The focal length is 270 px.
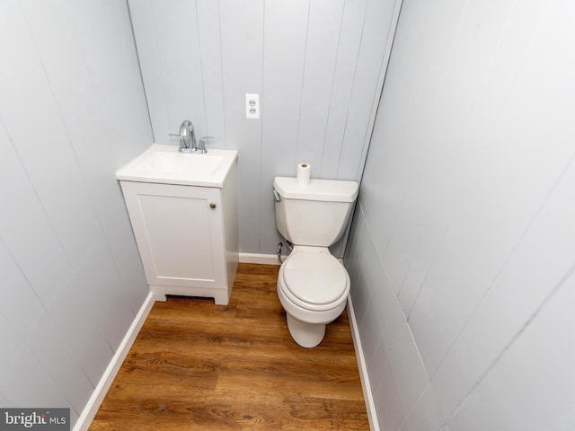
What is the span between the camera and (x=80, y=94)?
101cm

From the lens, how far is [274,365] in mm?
1427

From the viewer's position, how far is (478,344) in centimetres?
62

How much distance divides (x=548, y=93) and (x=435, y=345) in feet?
2.15

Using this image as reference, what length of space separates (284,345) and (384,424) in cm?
60

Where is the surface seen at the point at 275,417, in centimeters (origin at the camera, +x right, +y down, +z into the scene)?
(-5, 91, 123)

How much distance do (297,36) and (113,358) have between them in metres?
1.78

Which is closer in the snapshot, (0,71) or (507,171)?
(507,171)

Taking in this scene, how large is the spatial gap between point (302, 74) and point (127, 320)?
1562 millimetres

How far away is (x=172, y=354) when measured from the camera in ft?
4.74

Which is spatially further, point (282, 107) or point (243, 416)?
point (282, 107)

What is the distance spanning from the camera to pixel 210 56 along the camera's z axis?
136 centimetres

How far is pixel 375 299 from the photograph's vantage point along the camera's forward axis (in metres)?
1.29

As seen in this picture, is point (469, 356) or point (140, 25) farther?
point (140, 25)

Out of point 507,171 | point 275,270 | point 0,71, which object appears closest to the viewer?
point 507,171

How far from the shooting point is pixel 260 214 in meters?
1.83

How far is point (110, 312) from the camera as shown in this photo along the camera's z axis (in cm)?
127

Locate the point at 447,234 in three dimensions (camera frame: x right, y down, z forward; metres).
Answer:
(0.45, 0.05, 0.76)

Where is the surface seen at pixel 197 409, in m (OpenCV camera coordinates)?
(-0.41, 0.88, 1.24)

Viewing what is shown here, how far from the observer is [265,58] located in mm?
1357

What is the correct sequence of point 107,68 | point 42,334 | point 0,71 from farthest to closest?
1. point 107,68
2. point 42,334
3. point 0,71

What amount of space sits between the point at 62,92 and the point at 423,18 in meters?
1.32

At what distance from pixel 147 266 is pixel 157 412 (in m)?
0.71
